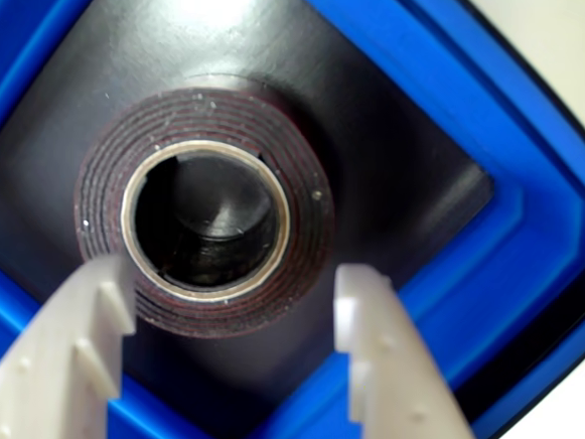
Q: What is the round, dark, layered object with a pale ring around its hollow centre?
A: A roll of tape
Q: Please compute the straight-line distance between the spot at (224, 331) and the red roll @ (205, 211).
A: 6.4cm
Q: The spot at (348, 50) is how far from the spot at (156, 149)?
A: 10.5cm
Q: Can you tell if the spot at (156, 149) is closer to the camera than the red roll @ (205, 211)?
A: yes
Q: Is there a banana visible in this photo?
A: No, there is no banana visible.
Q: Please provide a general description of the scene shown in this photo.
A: A roll of dark tape with a pale inner core rests on a dark surface inside a blue-edged container. Two whitish gripper fingers with notched inner edges extend into view from the bottom of the photo. Light-coloured areas are visible outside the container at the right-hand corners.
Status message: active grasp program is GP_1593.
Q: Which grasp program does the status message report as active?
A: The active grasp program is GP_1593.
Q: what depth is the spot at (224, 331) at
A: 12.4cm
